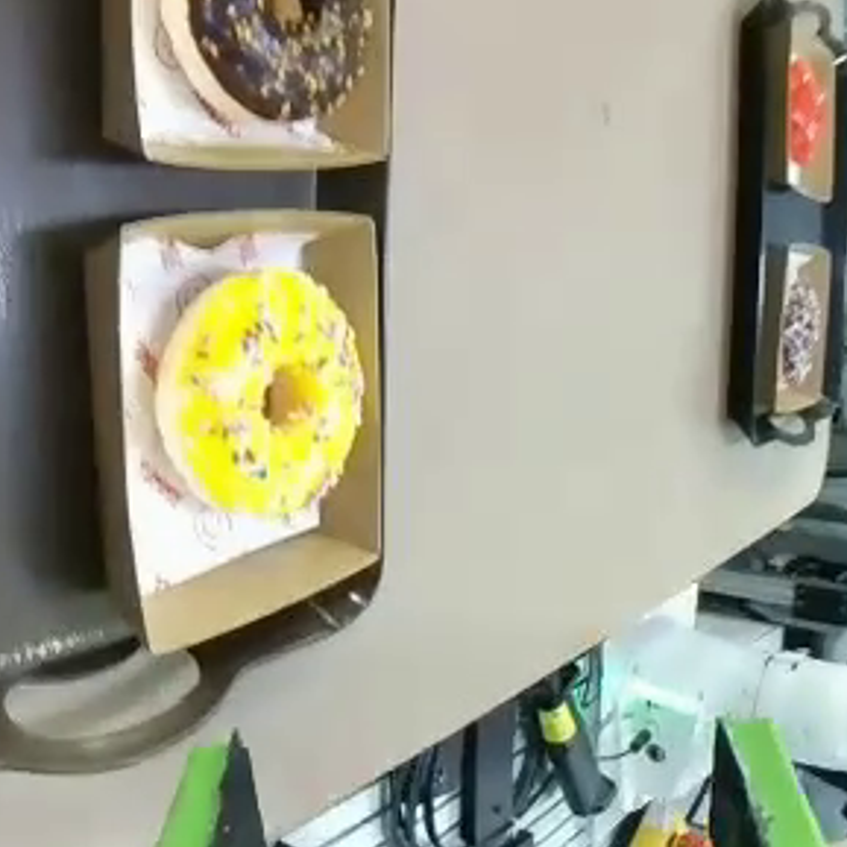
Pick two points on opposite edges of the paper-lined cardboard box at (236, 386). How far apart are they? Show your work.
Physical size ≈ 15.1 cm
Edges: (228, 212), (249, 621)
Apparent size = √((249 − 228)² + (621 − 212)²) = 410 px
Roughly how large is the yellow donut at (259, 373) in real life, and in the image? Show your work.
Physical size ≈ 8.8 cm
Edges: (259, 271), (259, 514)
Apparent size = 514 − 271 = 243 px
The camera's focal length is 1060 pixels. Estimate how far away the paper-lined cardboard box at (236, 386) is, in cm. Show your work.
Depth = focal length × physical size / apparent size = 1060 × 15.1 / 410 = 39.0 cm
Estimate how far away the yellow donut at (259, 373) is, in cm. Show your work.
Depth = focal length × physical size / apparent size = 1060 × 8.8 / 243 = 38.4 cm
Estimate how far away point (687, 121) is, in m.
0.75
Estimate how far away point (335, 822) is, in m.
0.72
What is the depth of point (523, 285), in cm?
58.7
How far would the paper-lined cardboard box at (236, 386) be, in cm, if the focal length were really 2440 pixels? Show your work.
Depth = focal length × physical size / apparent size = 2440 × 15.1 / 410 = 89.9 cm
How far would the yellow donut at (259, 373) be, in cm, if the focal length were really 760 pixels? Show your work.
Depth = focal length × physical size / apparent size = 760 × 8.8 / 243 = 27.5 cm
